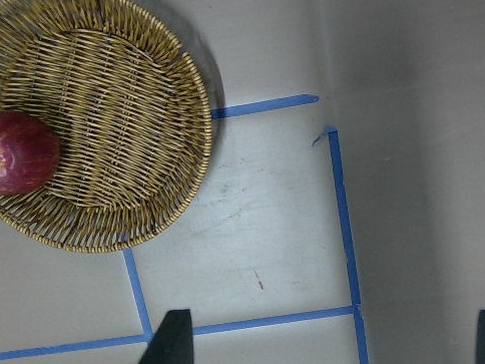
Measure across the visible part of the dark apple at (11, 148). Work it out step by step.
Actual size ≈ 7.8 cm
Edges: (11, 111), (11, 195)
Apparent size = 195 - 111 = 84 px
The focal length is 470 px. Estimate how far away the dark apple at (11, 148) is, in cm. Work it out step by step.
Distance from the camera = focal length · actual size / apparent size = 470 · 7.8 / 84 = 43.6 cm
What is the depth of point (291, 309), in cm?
53.0
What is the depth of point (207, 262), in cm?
51.7
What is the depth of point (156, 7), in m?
0.449
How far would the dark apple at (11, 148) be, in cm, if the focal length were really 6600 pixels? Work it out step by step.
Distance from the camera = focal length · actual size / apparent size = 6600 · 7.8 / 84 = 612.9 cm
